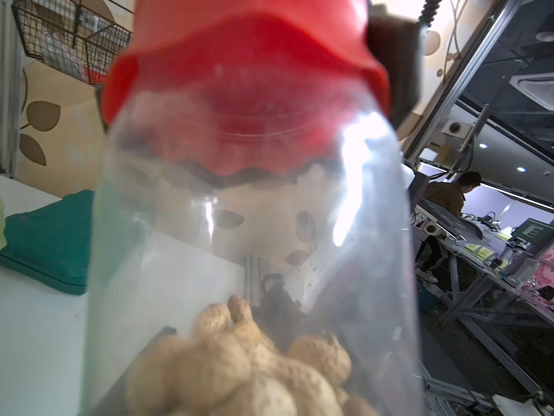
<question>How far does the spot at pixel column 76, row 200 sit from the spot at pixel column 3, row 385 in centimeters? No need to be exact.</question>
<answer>About 36 centimeters</answer>
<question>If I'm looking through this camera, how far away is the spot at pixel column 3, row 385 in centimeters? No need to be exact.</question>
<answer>About 26 centimeters</answer>
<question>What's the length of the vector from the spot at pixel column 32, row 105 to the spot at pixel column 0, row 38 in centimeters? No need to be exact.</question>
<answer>About 14 centimeters</answer>
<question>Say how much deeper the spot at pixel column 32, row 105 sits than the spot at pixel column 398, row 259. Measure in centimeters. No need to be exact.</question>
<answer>About 45 centimeters</answer>
